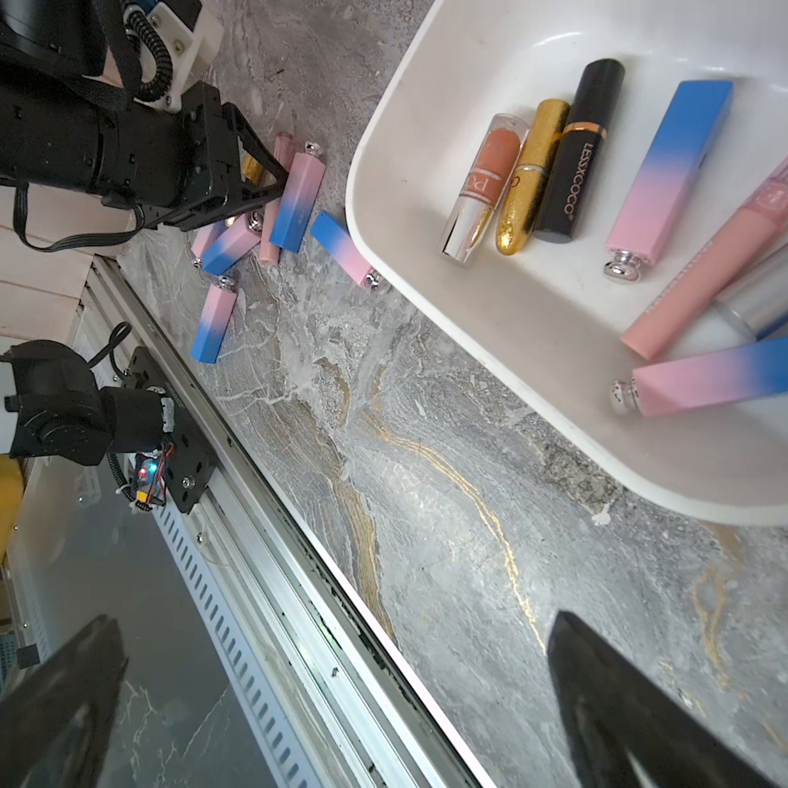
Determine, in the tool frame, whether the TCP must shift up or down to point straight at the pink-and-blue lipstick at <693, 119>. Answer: Move the gripper up.
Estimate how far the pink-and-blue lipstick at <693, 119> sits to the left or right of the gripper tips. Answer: 15.1 centimetres right or so.
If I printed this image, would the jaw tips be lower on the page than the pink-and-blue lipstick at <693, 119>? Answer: Yes.
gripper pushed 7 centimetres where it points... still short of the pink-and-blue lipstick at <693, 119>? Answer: yes
